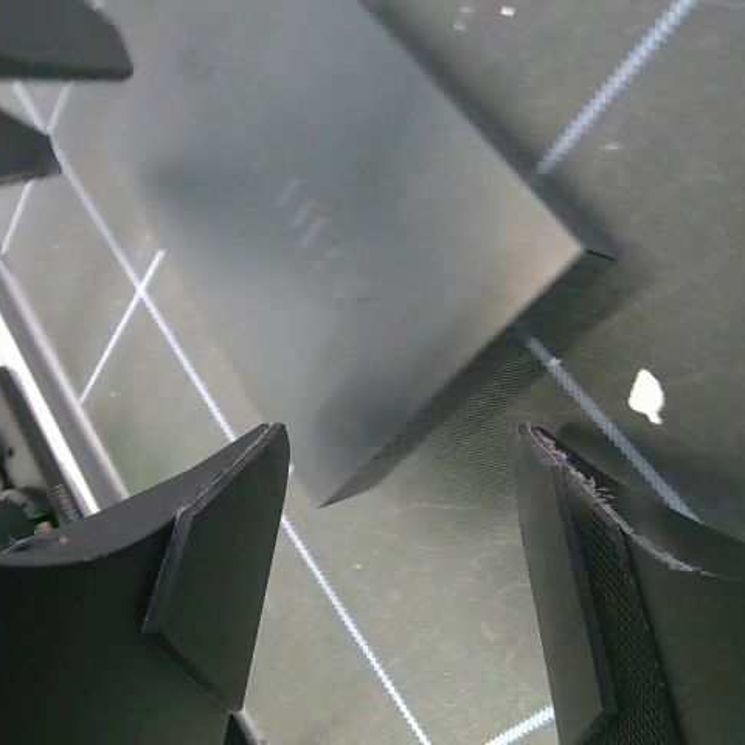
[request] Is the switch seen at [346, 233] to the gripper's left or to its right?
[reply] left
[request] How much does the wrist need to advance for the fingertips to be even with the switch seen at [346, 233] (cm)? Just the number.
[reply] 4.7
